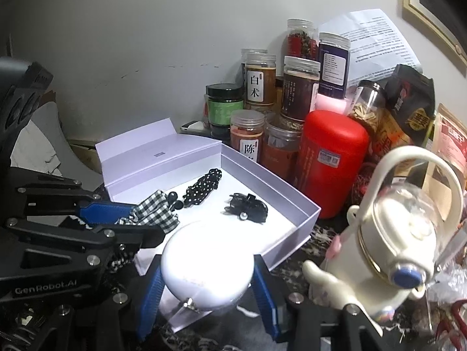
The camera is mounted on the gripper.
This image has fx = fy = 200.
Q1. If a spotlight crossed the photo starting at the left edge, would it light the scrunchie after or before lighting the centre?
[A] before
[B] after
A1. [A]

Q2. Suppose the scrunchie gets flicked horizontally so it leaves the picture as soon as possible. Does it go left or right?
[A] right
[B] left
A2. [B]

